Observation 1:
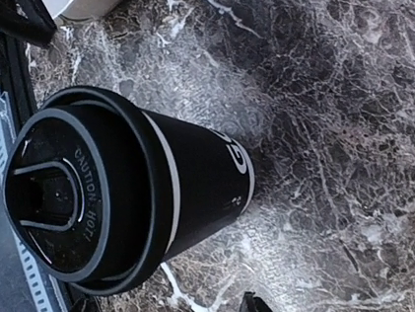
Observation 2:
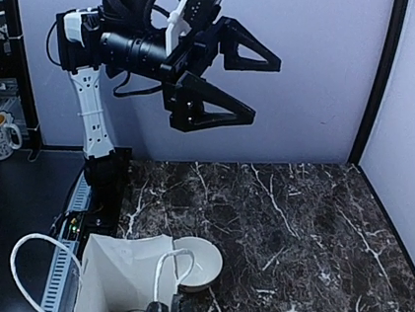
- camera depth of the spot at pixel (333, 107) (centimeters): 95.8
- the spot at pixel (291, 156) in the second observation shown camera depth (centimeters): 105.1
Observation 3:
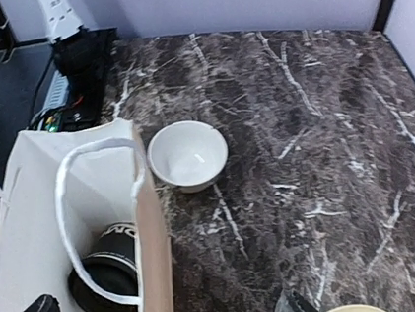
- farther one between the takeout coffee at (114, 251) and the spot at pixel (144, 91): spot at pixel (144, 91)
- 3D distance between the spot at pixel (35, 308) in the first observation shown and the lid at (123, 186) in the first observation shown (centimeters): 35.2
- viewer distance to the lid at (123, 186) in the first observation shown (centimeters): 10.5
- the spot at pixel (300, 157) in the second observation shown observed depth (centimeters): 105.7
